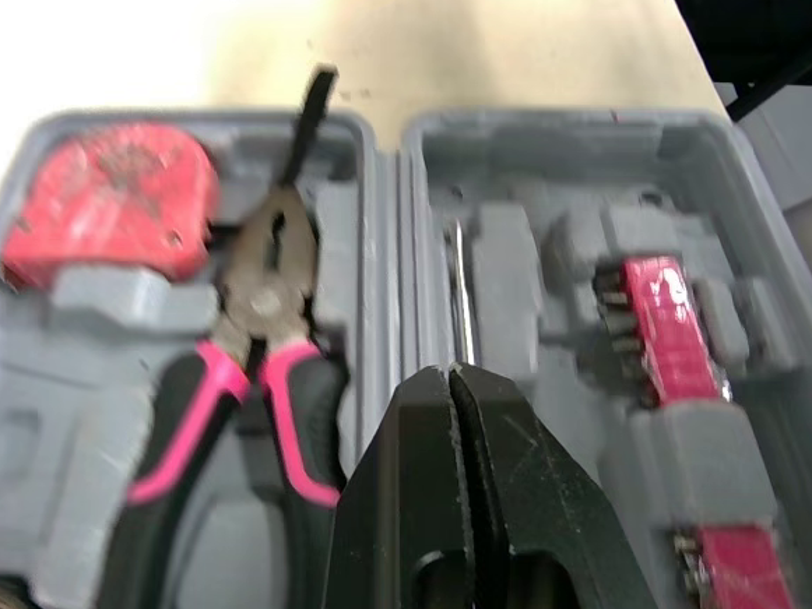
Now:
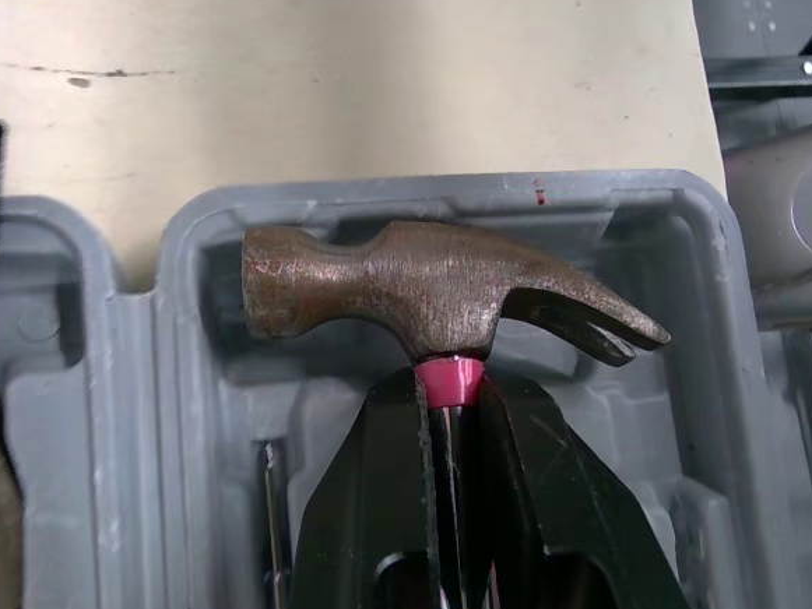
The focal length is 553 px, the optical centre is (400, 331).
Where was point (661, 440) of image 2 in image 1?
[722, 264]
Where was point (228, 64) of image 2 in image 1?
[429, 83]
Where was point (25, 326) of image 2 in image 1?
[321, 171]
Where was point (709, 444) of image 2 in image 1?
[754, 253]
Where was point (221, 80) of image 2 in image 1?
[425, 89]
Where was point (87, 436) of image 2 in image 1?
[355, 210]
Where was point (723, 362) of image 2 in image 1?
[753, 195]
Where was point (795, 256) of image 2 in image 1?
out of view
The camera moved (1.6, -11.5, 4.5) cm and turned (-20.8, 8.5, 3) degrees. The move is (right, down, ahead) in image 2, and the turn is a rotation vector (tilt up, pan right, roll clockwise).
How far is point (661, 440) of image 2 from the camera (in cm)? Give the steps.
Same point in image 1: (722, 264)
Lens distortion: small
With the camera's turn undone = (722, 264) rotated by (20.8, -8.5, -3) degrees = (641, 38)
Parallax in y = 38 - 440 = -402 px
Pixels from centre = 38 - 331 = -293 px
Depth = (focal length * move down - pixels from centre * move ahead) / parallax = (553 * (-11.5) - (-293) * 4.5) / (-402) = (-6359.5 - (-1318.5)) / (-402) = -5041 / (-402) = 12.5 cm
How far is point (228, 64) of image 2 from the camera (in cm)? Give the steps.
Same point in image 1: (429, 83)
Lens distortion: small
With the camera's turn undone = (429, 83) rotated by (20.8, -8.5, -3) degrees = (319, -223)
Parallax in y = -223 - 64 = -287 px
Pixels from centre = -223 - 331 = -554 px
Depth = (focal length * move down - pixels from centre * move ahead) / parallax = (553 * (-11.5) - (-554) * 4.5) / (-287) = (-6359.5 - (-2493)) / (-287) = -3866.5 / (-287) = 13.5 cm
